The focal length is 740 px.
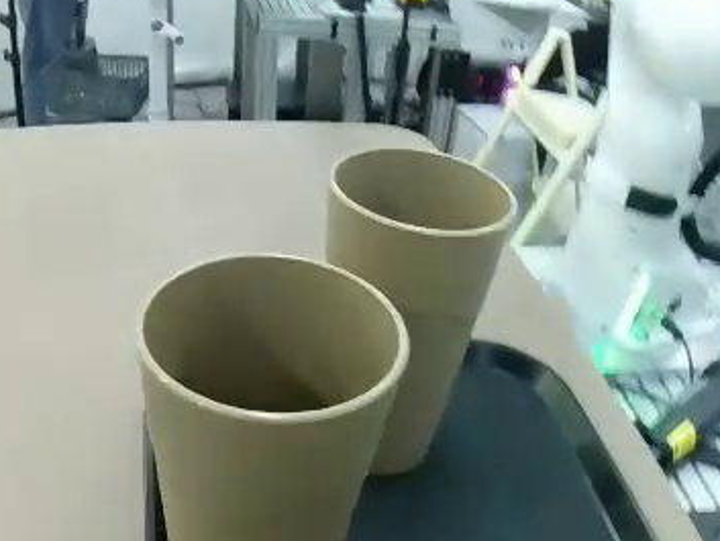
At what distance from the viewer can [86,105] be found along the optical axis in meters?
2.156

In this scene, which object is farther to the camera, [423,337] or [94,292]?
[94,292]

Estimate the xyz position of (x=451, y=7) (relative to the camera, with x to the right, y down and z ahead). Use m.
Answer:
(0.302, -0.836, 2.239)

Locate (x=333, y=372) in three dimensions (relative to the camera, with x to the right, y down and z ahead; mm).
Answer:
(-10, 38, 274)

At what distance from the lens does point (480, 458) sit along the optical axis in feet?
1.356

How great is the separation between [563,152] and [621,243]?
0.951 metres

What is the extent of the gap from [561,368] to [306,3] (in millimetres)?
1921

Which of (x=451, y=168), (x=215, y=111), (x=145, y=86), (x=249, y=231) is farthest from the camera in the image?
(x=215, y=111)

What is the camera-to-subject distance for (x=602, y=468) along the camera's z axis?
407 mm

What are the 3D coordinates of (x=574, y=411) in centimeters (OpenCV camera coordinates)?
(13.5, 8.5, 44.2)

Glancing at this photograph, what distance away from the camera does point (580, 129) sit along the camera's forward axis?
5.497ft

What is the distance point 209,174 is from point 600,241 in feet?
1.347

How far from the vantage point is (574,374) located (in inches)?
19.49

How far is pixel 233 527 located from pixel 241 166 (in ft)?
1.677

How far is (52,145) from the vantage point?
70.5cm

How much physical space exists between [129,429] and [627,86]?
0.588 meters

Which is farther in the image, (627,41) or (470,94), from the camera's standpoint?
(470,94)

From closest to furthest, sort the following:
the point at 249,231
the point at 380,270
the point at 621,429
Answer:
the point at 380,270 < the point at 621,429 < the point at 249,231

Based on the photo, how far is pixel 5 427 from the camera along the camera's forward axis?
37.9 centimetres

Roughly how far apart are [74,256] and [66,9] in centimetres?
204.9

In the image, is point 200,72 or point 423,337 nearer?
point 423,337

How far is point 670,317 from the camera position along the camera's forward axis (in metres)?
0.752

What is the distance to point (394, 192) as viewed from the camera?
0.373m
